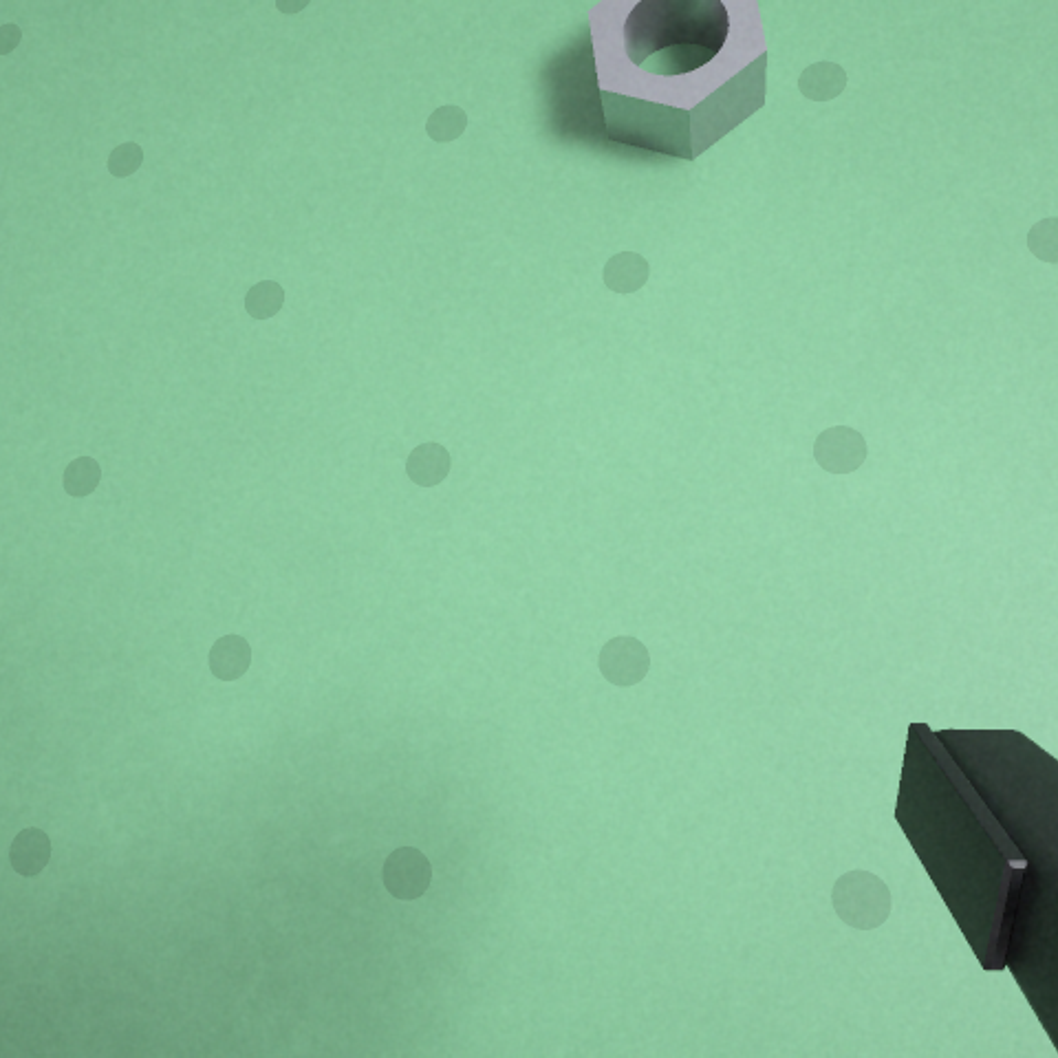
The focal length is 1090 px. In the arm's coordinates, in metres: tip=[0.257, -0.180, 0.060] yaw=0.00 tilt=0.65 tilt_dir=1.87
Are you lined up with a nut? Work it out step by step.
Nut: pixel (686, 100)
Where the gripper would land if it went straight down: (563, 796)
Offset right in the image ≈ 0.027 m
Offset up in the image ≈ 0.129 m
Image right, in the arm's axes = (cos(yaw), sin(yaw)) = (cos(0.00), sin(0.00)) = (1.000, 0.000)
Image up, in the arm's axes = (-sin(yaw), cos(yaw)) = (0.000, 1.000)
Move = offset right * image right + offset up * image up = 0.027 * (1.000, 0.000) + 0.129 * (0.000, 1.000) = (0.027, 0.129) m
Target = tip + move = (0.257, -0.180) + (0.027, 0.129) = (0.284, -0.051) m
Length of the move = sqrt(0.027^2 + 0.129^2) = 0.132 m
Lined up (within 0.02 m)? 0.132 >= 0.02, so no
